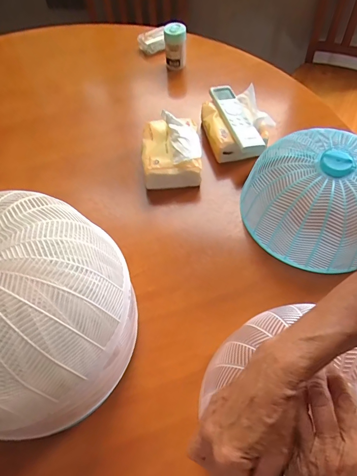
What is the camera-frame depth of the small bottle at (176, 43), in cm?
79.1
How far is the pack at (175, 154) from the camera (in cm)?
61.7
